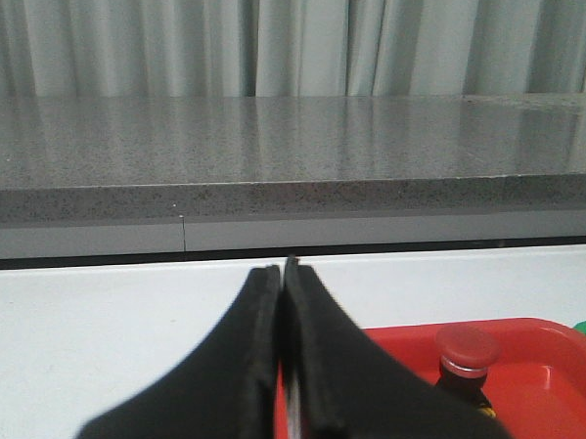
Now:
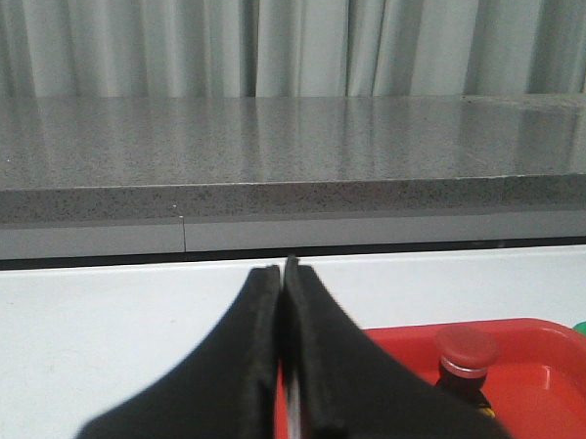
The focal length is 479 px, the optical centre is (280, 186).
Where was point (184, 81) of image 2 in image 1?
[184, 81]
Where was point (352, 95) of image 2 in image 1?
[352, 94]
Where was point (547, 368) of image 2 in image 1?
[547, 367]
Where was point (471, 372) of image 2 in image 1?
[471, 371]
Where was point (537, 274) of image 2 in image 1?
[537, 274]
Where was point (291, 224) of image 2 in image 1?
[291, 223]
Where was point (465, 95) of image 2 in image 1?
[465, 94]
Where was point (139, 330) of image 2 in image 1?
[139, 330]
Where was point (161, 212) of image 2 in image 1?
[161, 212]
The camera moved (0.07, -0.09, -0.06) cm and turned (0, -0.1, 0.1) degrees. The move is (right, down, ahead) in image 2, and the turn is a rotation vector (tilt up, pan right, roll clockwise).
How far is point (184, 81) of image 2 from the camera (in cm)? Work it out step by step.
Same point in image 1: (184, 81)
Lens distortion: small
With the camera's turn undone = (184, 81) rotated by (0, 0.1, -0.1) degrees = (185, 81)
Disparity in x = 185 - 184 = 1 px, too small to triangulate
Depth ~ 102.9 cm
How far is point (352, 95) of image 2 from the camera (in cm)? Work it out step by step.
Same point in image 1: (352, 94)
Lens distortion: small
With the camera's turn undone = (352, 94) rotated by (0, 0.1, -0.1) degrees = (353, 94)
Disparity in x = 353 - 352 = 1 px, too small to triangulate
Depth ~ 106.1 cm
